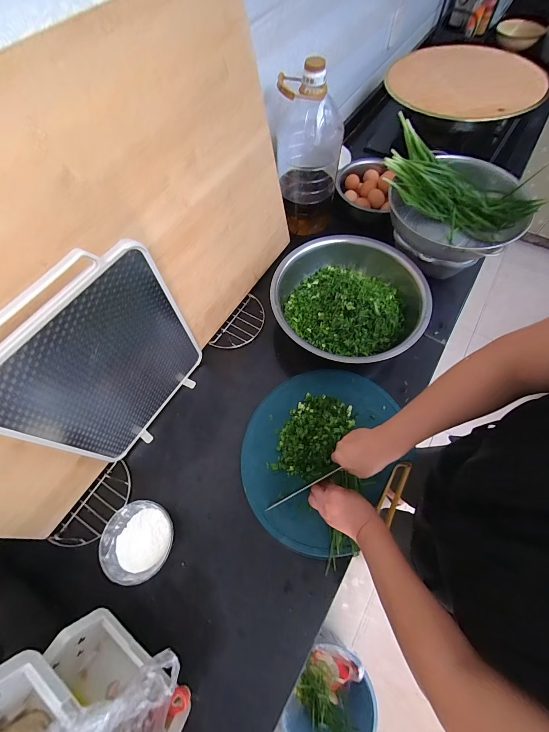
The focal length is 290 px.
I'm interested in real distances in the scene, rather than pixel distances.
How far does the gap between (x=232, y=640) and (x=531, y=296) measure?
6.844 feet

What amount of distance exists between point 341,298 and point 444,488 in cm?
40.6

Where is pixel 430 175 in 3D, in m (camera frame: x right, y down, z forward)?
(0.380, -0.465, 0.718)

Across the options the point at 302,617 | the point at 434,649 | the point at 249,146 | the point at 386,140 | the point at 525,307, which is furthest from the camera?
the point at 525,307

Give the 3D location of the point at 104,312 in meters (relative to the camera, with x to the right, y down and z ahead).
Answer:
(-0.229, -0.073, 0.396)

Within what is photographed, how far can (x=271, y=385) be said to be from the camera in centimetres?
70.3

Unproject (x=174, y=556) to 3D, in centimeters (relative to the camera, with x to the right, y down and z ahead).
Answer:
(-18.1, 34.6, 53.2)

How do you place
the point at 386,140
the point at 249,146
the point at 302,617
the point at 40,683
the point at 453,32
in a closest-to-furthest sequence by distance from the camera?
the point at 40,683
the point at 302,617
the point at 249,146
the point at 386,140
the point at 453,32

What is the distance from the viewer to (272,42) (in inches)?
33.22

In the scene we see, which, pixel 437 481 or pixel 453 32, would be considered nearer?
pixel 437 481

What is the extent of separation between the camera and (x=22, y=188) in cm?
33.6

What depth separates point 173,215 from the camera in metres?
0.512

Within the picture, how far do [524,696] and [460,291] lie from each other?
2.418 feet

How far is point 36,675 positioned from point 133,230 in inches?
22.00

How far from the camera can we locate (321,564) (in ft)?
1.697

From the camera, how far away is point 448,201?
2.416ft

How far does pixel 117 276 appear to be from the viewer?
0.387 meters

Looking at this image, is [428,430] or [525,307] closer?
[428,430]

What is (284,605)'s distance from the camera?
49.9 cm

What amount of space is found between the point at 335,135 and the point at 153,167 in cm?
44.3

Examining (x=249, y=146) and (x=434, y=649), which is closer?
(x=434, y=649)

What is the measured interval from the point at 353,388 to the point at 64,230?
1.855 feet

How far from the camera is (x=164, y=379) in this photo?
612mm
